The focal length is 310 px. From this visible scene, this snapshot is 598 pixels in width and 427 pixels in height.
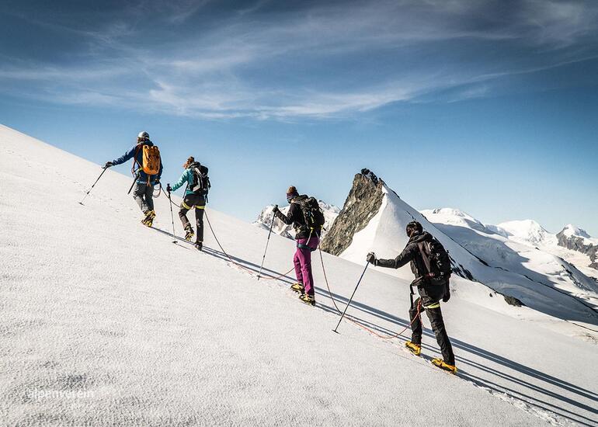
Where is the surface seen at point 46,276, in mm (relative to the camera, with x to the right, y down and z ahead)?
(-3299, 826, 4027)

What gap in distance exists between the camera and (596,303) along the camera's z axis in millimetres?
50938

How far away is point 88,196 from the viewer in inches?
479

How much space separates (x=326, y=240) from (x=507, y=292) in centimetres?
2519

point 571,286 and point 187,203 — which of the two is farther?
point 571,286

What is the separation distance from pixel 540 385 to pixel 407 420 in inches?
213

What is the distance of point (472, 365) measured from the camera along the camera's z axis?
673cm

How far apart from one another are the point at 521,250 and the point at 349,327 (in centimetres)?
8763

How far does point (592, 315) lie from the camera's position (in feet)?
125

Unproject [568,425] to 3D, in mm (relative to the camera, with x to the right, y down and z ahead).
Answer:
(4332, 3409, 4953)

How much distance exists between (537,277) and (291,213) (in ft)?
246

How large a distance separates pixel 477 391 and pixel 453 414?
1560 mm

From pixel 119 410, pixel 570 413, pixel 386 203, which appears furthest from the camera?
pixel 386 203

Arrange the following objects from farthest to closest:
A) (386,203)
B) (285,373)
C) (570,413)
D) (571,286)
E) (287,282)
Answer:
1. (571,286)
2. (386,203)
3. (287,282)
4. (570,413)
5. (285,373)

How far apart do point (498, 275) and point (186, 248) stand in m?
48.4

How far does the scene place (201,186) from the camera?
33.0ft

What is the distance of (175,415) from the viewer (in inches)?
92.5

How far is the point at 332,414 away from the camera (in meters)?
3.11

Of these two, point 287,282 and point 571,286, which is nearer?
point 287,282

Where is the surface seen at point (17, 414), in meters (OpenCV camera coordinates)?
(-1.71, 1.22, 1.87)

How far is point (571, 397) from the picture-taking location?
6.64 m

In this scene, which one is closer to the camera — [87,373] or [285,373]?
[87,373]

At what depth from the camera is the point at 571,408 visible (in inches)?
233
